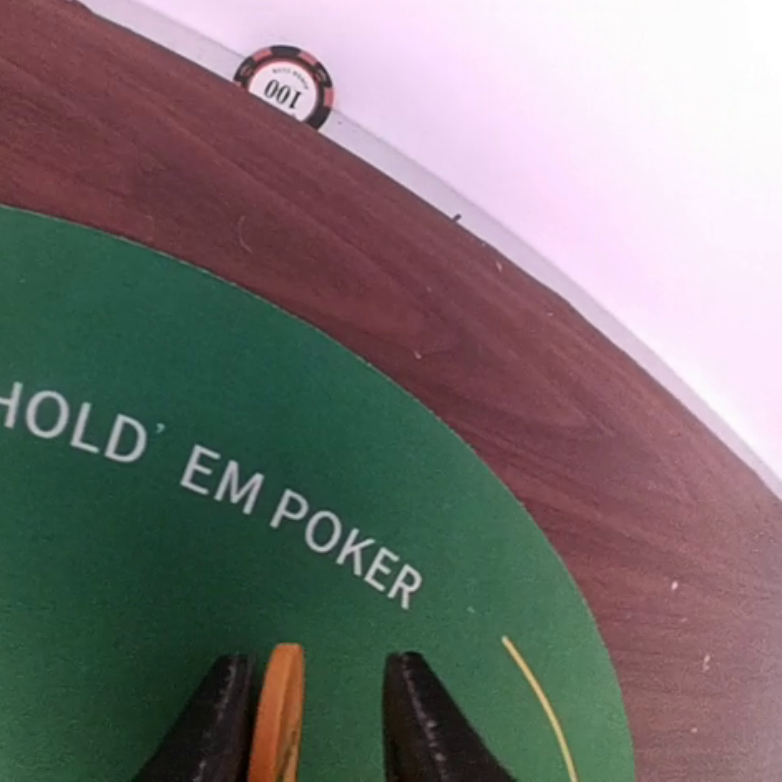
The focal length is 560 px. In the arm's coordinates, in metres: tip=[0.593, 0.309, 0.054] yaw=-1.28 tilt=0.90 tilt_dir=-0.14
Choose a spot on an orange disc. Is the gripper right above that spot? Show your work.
Orange disc: at (279, 716)
Going straight down, the gripper lands at: (254, 663)
Offset right in the image ≈ -0.012 m (as if seen from straight overhead; perspective puts the point's pixel right of the landing spot)
Offset up in the image ≈ -0.004 m
Image right, in the arm's axes = (cos(yaw), sin(yaw)) = (cos(-1.28), sin(-1.28)) = (0.287, -0.958)
Image up, in the arm's axes = (-sin(yaw), cos(yaw)) = (0.958, 0.287)
Move = offset right * image right + offset up * image up = -0.012 * (0.287, -0.958) + (-0.004) * (0.958, 0.287) = (-0.007, 0.010) m
New position = tip + move = (0.593, 0.309) + (-0.007, 0.010) = (0.586, 0.319) m
Distance to move = sqrt((-0.007)^2 + 0.010^2) = 0.012 m
Lined up (within 0.02 m)? 0.012 < 0.02, so yes
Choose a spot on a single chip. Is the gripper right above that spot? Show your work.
Single chip: at (284, 85)
Going straight down, the gripper lands at: (254, 663)
Offset right in the image ≈ 0.006 m
Offset up in the image ≈ 0.189 m
Image right, in the arm's axes = (cos(yaw), sin(yaw)) = (cos(-1.28), sin(-1.28)) = (0.287, -0.958)
Image up, in the arm's axes = (-sin(yaw), cos(yaw)) = (0.958, 0.287)
Move = offset right * image right + offset up * image up = 0.006 * (0.287, -0.958) + 0.189 * (0.958, 0.287) = (0.183, 0.048) m
New position = tip + move = (0.593, 0.309) + (0.183, 0.048) = (0.776, 0.357) m
Distance to move = sqrt(0.183^2 + 0.048^2) = 0.189 m
Lined up (within 0.02 m)? 0.189 >= 0.02, so no
